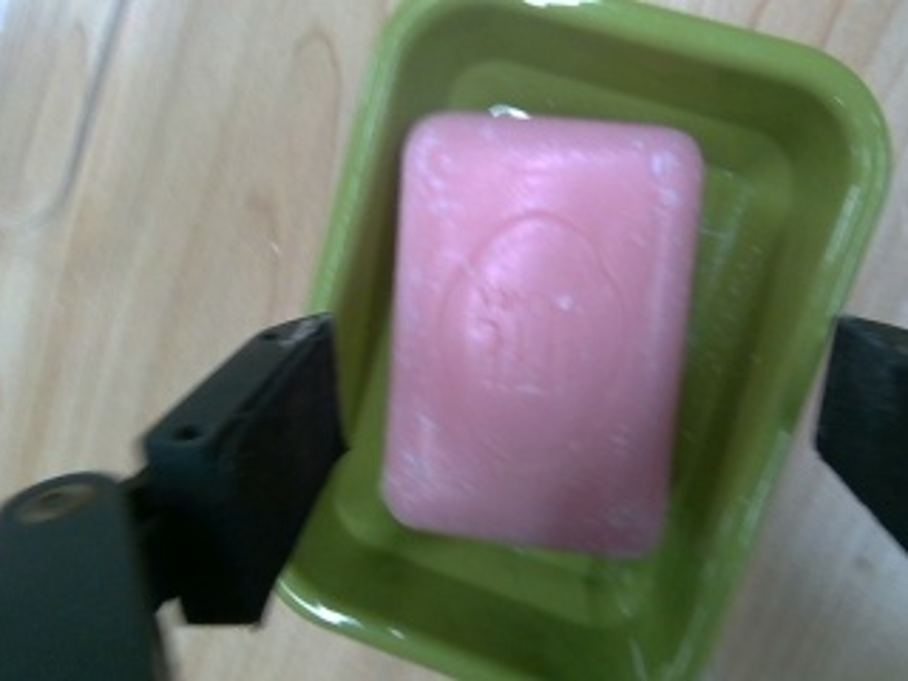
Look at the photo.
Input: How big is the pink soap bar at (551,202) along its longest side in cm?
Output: ~7.2cm.
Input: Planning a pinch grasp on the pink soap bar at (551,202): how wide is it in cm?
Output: ~4.9cm.
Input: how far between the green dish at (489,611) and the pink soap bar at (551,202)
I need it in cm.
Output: ~8.5cm.
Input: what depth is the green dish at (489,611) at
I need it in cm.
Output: ~12.9cm.
